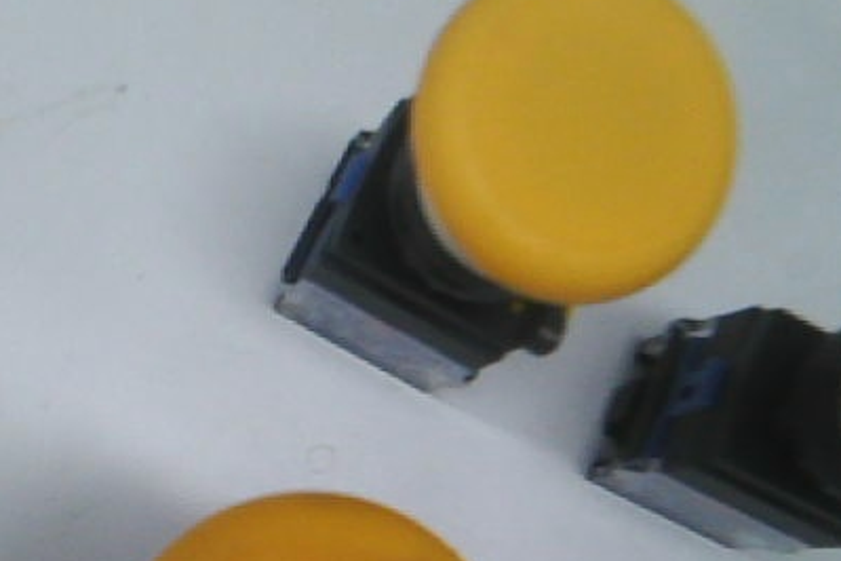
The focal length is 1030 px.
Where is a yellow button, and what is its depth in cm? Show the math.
Pixel: (576, 129)
Endpoints: (412, 134), (734, 134)
Apparent size = 734 - 412 = 322 px
True size ≈ 3.7 cm
Depth = focal length * true size / apparent size = 1030 * 3.7 / 322 = 11.8 cm
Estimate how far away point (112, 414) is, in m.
0.177
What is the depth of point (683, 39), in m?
0.118
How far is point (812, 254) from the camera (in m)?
0.209
